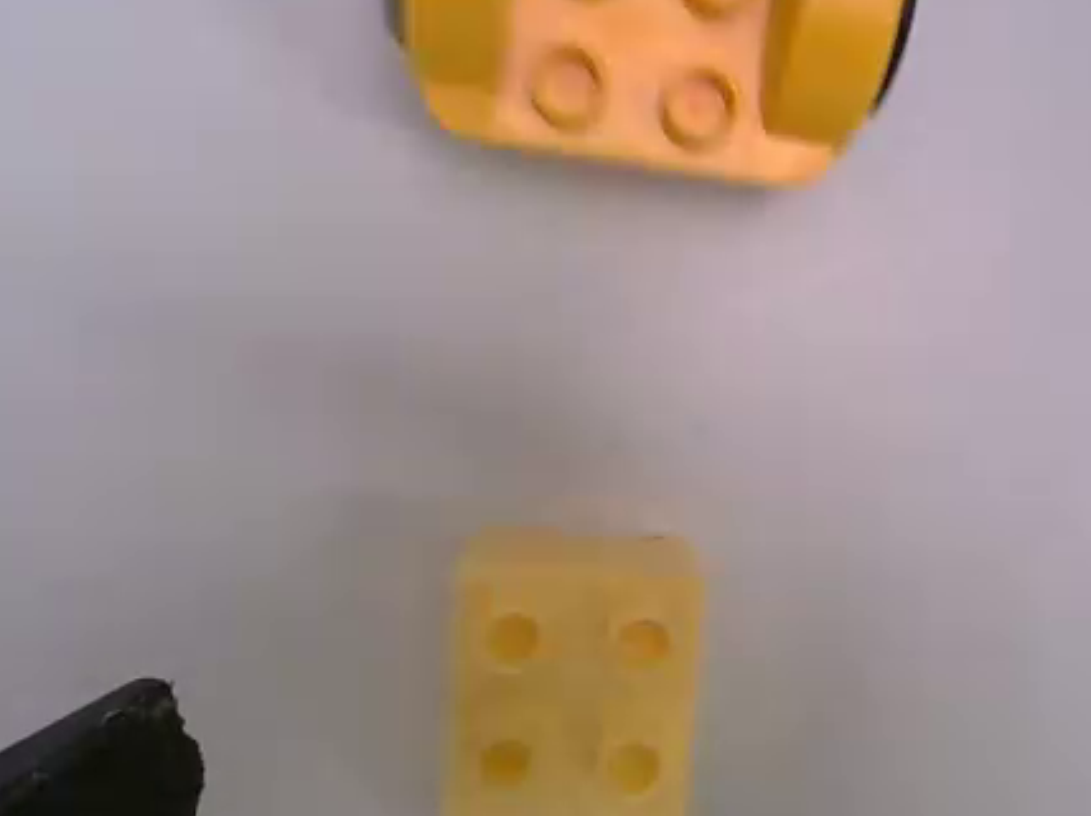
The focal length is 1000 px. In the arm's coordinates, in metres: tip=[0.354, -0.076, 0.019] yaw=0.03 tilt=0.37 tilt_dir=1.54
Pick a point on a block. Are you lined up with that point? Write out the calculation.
Block: pixel (578, 629)
Spot straight below the gripper: (663, 630)
Offset right in the image: about -0.011 m
Offset up in the image: about 0.000 m
Image right, in the arm's axes = (cos(yaw), sin(yaw)) = (cos(0.03), sin(0.03)) = (1.000, 0.030)
Image up, in the arm's axes = (-sin(yaw), cos(yaw)) = (-0.030, 1.000)
Move = offset right * image right + offset up * image up = -0.011 * (1.000, 0.030) + 0.000 * (-0.030, 1.000) = (-0.011, 0.000) m
Target = tip + move = (0.354, -0.076) + (-0.011, 0.000) = (0.343, -0.076) m
Length of the move = sqrt((-0.011)^2 + 0.000^2) = 0.011 m
Lined up (within 0.02 m)? 0.011 < 0.02, so yes
